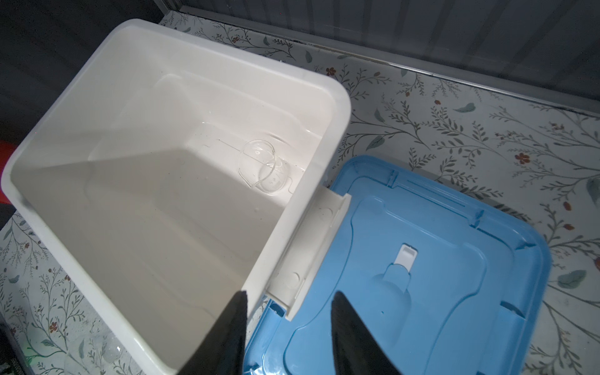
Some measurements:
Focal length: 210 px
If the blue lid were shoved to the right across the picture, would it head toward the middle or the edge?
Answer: the edge
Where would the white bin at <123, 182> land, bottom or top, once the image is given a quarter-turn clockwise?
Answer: top
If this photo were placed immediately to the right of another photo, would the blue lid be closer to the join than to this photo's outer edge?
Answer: no
